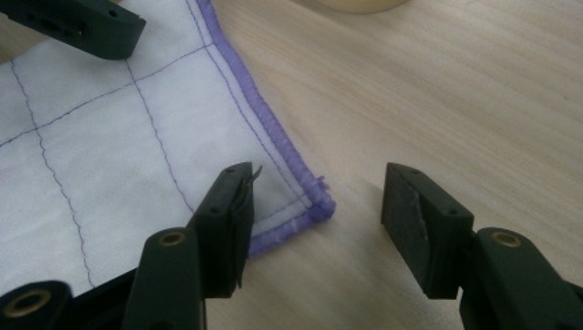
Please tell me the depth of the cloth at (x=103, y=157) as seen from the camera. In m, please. It's 0.131 m away.
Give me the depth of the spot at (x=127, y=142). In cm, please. I'd say 13.2 cm.
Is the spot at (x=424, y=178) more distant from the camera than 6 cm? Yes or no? Yes
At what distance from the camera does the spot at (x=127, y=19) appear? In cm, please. 12.8 cm or so.
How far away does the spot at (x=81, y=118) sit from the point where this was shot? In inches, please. 5.4 in, roughly.
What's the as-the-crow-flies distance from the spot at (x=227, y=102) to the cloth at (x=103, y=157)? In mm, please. It comes to 59 mm.
